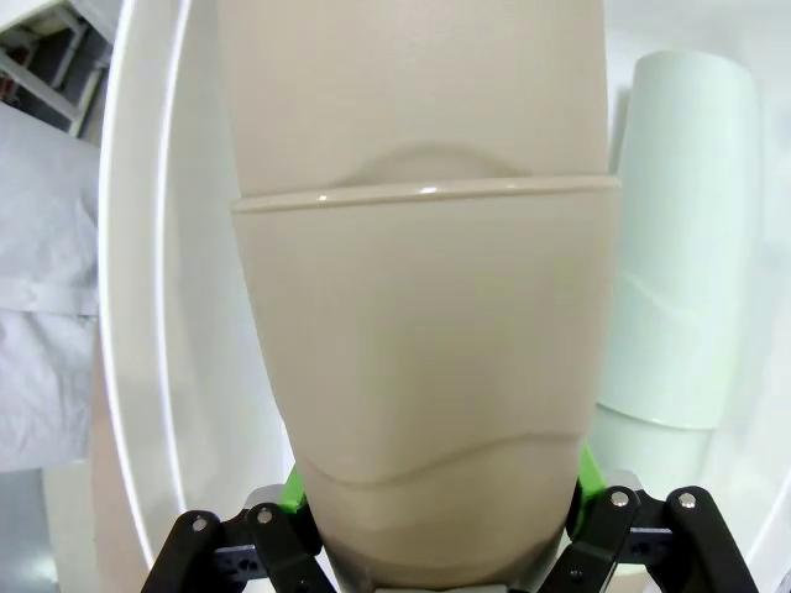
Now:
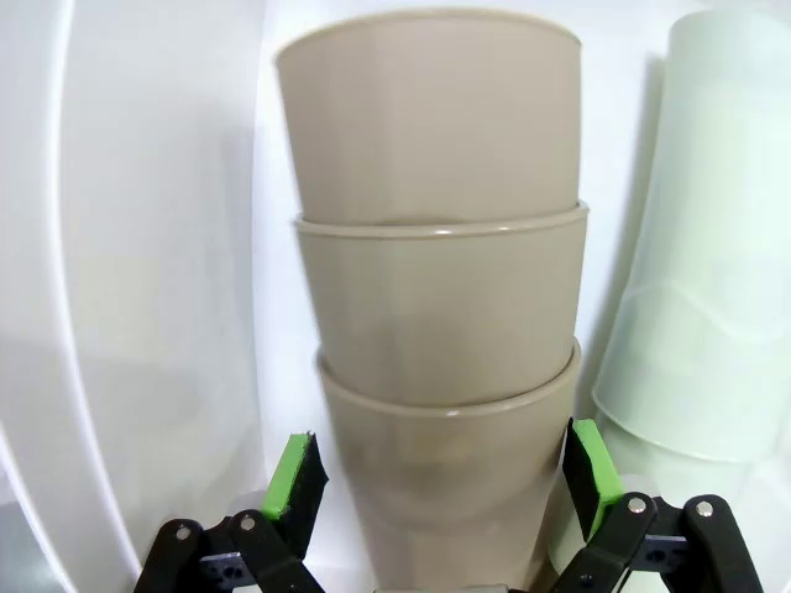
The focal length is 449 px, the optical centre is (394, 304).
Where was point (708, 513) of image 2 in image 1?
on the gripper
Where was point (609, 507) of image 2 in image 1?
on the gripper
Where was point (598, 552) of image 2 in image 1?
on the gripper
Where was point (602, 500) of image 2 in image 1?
on the gripper
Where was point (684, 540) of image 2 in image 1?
on the gripper
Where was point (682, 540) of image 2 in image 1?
on the gripper
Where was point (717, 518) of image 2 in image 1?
on the gripper
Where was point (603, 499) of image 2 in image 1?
on the gripper
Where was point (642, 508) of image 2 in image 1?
on the gripper
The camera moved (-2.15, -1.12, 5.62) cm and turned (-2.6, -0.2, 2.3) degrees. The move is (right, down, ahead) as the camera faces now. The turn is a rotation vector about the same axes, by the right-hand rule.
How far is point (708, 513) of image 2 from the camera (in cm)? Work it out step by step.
In image 1: it moves with the camera, so can't triangulate
Depth by eye ≈ 7.5 cm
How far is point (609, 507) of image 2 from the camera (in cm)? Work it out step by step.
In image 1: it moves with the camera, so can't triangulate
Depth by eye ≈ 9.1 cm
